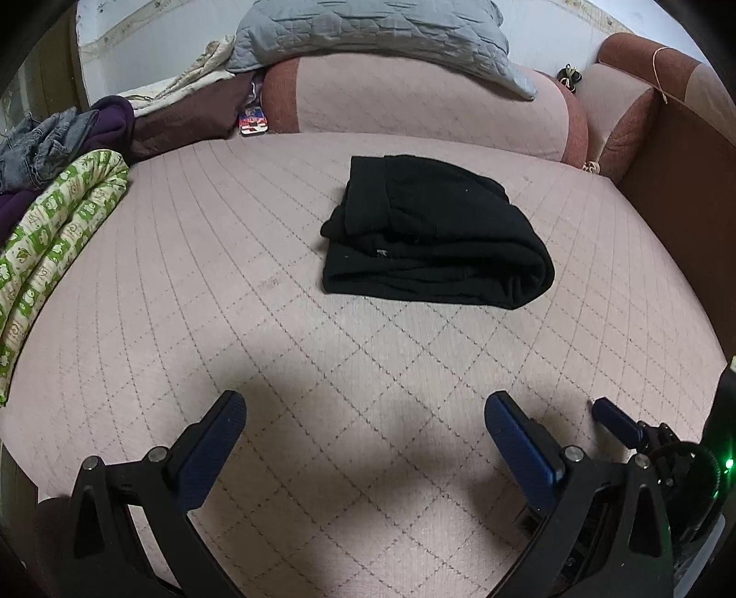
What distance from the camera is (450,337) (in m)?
0.211

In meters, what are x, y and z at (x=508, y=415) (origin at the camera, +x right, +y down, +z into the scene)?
(0.051, 0.038, 0.086)

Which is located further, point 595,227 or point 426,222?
point 595,227

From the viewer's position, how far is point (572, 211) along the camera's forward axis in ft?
1.123

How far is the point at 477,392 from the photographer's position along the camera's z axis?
0.182 metres

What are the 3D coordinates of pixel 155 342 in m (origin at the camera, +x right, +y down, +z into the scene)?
(-0.183, 0.030, 0.194)

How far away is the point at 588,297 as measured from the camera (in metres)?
0.241

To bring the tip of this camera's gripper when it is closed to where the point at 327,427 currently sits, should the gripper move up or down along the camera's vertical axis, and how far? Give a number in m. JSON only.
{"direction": "down", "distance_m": 0.039}

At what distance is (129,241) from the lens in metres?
0.281

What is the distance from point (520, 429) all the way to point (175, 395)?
8.44 inches

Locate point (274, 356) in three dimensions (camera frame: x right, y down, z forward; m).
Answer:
(-0.066, 0.035, 0.196)

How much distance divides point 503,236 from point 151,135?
70.3cm

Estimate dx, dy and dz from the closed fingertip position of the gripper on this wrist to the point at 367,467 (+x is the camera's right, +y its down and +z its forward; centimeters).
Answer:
(0.1, 5.9, 2.0)

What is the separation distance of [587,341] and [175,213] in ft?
1.682

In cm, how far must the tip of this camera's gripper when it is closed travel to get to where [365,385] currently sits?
5.7

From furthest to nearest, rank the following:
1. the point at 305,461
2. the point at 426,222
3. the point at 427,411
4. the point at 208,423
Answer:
the point at 426,222 → the point at 427,411 → the point at 305,461 → the point at 208,423

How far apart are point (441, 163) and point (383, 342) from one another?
0.672 feet

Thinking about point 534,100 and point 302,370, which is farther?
point 534,100

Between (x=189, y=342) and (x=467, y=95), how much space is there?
25.10 inches

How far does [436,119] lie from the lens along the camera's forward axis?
48.6cm

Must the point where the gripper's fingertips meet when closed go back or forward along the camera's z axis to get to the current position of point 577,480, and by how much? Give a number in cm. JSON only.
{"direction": "back", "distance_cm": 8.1}

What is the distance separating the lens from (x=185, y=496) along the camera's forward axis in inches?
2.11

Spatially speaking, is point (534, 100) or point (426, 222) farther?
point (534, 100)

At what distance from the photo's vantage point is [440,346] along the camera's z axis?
20.6cm

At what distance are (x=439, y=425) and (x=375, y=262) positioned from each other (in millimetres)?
127

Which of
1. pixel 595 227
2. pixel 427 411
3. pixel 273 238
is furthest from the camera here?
pixel 595 227

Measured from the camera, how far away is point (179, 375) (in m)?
0.179
